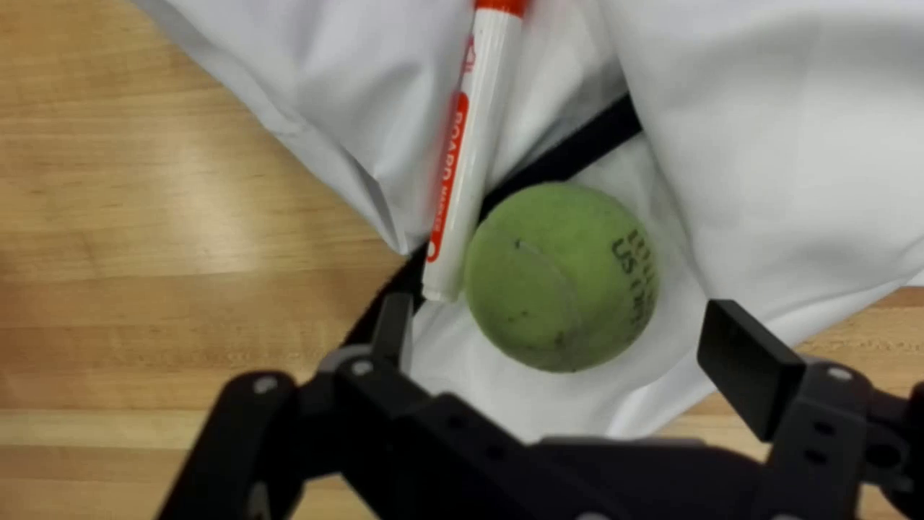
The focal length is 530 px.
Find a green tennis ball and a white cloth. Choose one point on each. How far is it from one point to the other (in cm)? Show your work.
Green tennis ball: pixel (559, 257), depth ≈ 15.1 cm
White cloth: pixel (777, 84), depth ≈ 15.6 cm
Difference across the image ≈ 8.2 cm
Depth difference = 15.6 − 15.1 = 0.5 cm
Distance = √(difference across the image² + depth difference²) = √(8.2² + 0.5²) = 8.2 cm
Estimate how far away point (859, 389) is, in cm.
10.9
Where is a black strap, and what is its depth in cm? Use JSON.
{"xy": [614, 125], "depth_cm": 17.6}
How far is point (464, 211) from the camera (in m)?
0.181
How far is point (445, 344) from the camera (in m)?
0.211
